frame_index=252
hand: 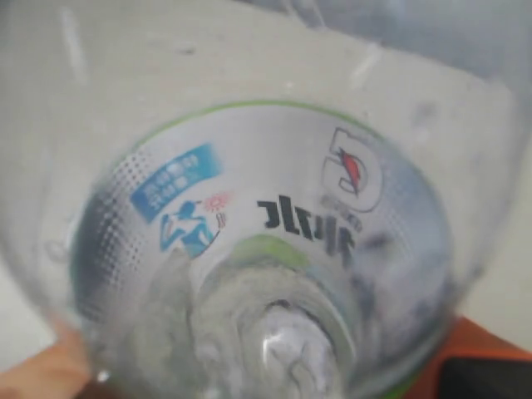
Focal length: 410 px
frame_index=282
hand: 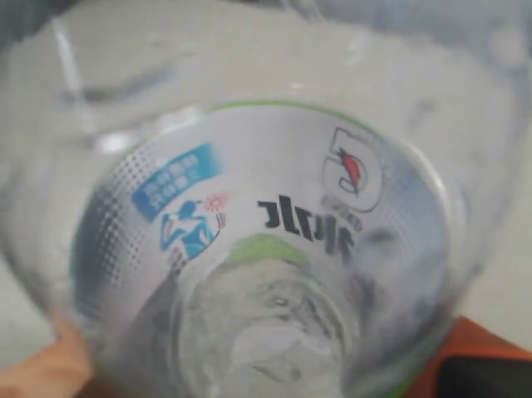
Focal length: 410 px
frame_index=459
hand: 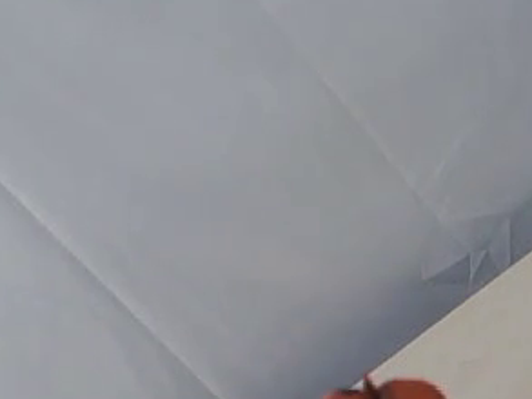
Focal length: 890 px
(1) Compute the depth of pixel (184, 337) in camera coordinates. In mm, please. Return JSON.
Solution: {"result_mm": 745}
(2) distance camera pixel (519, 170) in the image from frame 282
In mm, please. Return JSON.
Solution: {"result_mm": 432}
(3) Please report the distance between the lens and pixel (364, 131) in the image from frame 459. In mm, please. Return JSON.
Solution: {"result_mm": 701}
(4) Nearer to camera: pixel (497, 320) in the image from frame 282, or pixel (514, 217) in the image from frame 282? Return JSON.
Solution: {"result": "pixel (497, 320) in the image from frame 282"}
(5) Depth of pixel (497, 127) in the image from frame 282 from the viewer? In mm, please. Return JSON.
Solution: {"result_mm": 450}
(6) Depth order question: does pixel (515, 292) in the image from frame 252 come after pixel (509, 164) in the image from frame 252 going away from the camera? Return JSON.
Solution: {"result": false}
